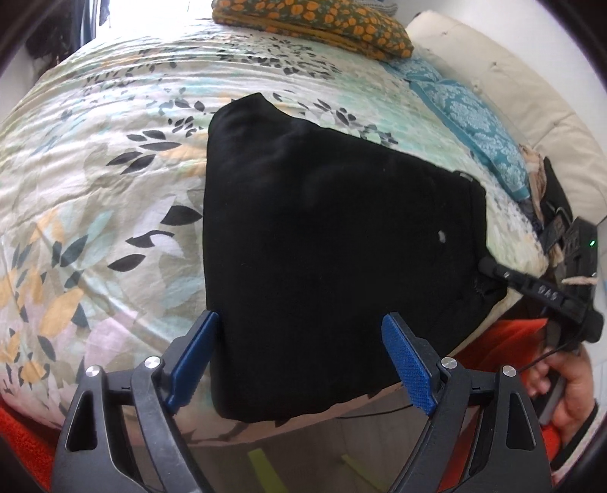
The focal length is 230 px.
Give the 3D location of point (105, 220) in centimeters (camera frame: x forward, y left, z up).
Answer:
(14.3, 16.1, 2.5)

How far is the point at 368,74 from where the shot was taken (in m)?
0.634

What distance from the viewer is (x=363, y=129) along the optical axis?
36.6 centimetres

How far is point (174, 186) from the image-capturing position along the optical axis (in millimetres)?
182

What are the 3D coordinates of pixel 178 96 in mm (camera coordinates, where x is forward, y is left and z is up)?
(258, 181, 229)

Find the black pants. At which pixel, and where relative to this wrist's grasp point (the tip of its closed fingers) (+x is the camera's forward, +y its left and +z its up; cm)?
[323,227], offset (2.6, -1.5, 5.1)

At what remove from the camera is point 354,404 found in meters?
0.162

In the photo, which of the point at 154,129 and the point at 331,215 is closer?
the point at 331,215

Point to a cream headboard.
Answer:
(511,76)

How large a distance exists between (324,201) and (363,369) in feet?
0.382

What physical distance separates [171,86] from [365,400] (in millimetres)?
486

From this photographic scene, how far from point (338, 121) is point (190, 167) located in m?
0.263

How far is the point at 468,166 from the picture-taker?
0.484 m

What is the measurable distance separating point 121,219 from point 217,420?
0.554 ft

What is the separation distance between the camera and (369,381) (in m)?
0.132

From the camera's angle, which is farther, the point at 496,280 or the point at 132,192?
the point at 496,280

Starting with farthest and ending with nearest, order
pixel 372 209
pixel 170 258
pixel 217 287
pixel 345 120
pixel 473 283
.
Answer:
pixel 345 120
pixel 473 283
pixel 372 209
pixel 170 258
pixel 217 287

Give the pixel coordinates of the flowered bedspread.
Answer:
(95, 189)

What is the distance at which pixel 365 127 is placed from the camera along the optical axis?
37.4 centimetres

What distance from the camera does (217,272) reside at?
13.3 cm
